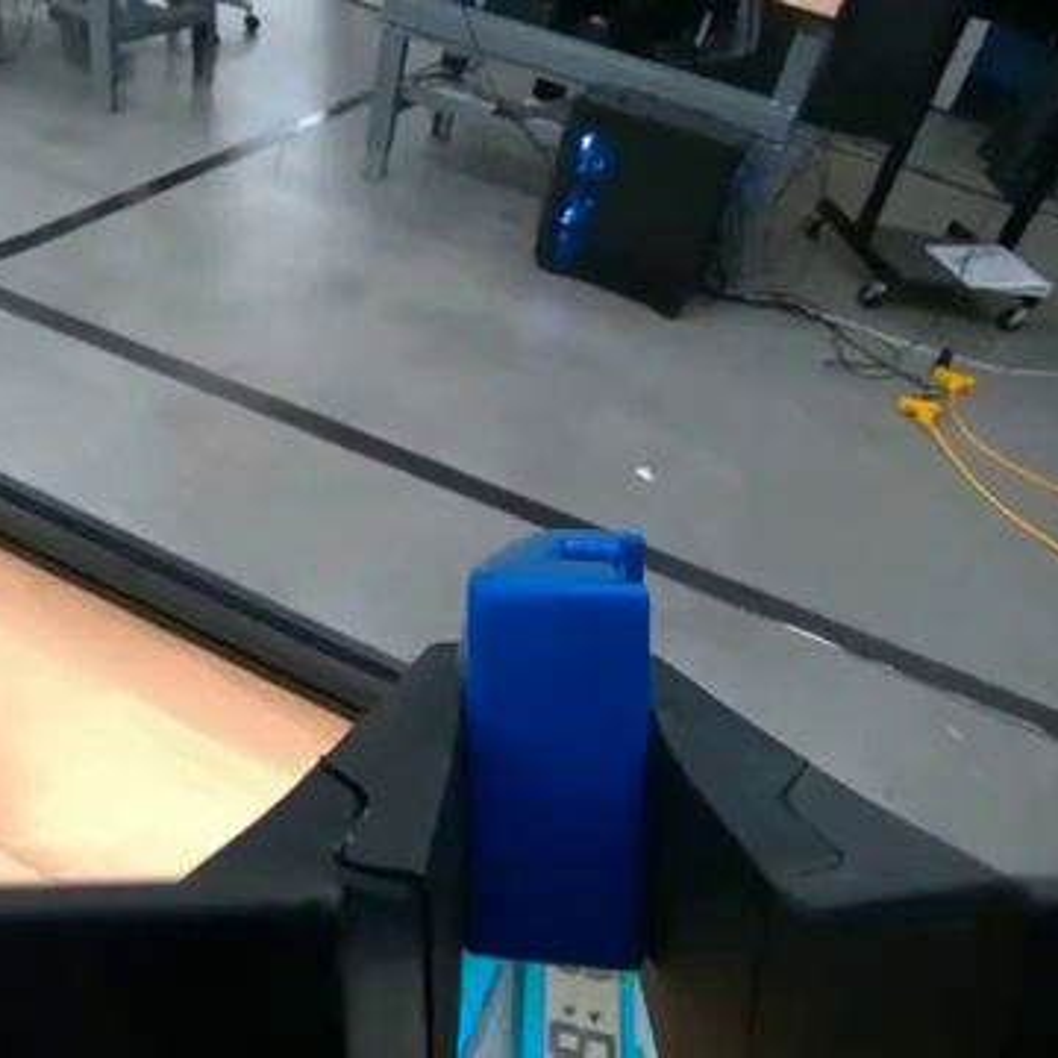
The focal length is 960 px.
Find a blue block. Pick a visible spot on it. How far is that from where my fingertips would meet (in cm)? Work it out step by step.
Where the fingertips would meet: at (546, 684), depth ≈ 10.9 cm
Blue block: at (553, 739), depth ≈ 8.4 cm
Forward = object depth - fingertip depth = 8.4 - 10.9 = -2.5 cm
Right of the fingertips ≈ -0.2 cm
Down from the fingertips ≈ 0.1 cm
Straight-line distance = √(forward² + right² + down²) = √((-2.5)² + (-0.2)² + 0.1²) = 2.5 cm
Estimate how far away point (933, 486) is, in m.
2.257
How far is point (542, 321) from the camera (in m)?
2.527
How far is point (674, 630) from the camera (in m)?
1.703
